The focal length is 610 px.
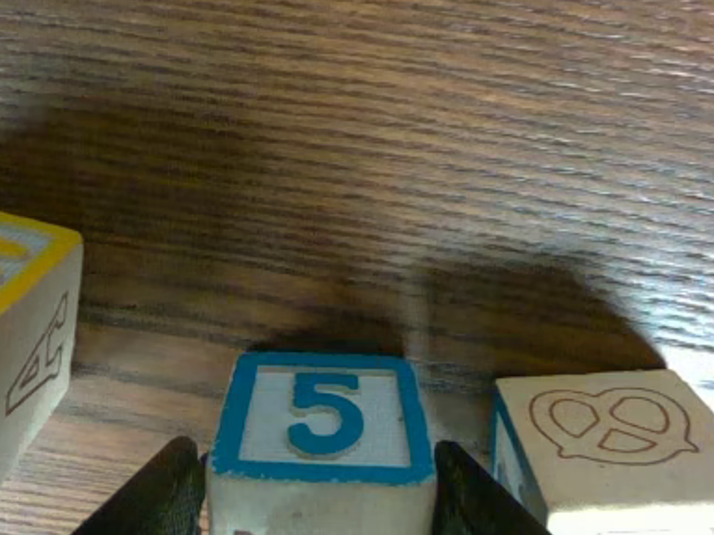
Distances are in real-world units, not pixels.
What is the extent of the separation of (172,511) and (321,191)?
4.9 centimetres

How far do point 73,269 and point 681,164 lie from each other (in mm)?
93

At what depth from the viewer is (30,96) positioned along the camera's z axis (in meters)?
0.084

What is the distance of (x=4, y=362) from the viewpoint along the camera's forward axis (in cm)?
7.4

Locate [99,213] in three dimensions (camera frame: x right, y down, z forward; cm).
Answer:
(-4.1, -0.9, 9.2)

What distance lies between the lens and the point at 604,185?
94mm

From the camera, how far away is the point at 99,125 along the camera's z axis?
0.284 ft

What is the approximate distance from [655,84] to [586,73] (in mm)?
10

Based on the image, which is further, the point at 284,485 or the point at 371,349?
the point at 371,349

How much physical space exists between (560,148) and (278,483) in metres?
0.062

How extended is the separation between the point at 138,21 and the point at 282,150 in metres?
0.027

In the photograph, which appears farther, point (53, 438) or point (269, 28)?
point (53, 438)

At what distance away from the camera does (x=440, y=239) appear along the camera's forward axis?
9.7 cm

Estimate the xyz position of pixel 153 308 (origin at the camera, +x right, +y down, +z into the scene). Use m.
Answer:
(-0.034, 0.007, 0.099)

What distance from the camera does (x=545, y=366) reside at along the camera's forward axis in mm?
106

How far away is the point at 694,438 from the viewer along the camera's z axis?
90mm

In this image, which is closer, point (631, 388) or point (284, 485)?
point (284, 485)

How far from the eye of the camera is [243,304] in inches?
3.91

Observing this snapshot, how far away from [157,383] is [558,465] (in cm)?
6.6

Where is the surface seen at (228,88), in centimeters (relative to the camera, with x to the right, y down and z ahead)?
(-1.9, -2.6, 8.5)

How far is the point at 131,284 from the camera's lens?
0.097 m
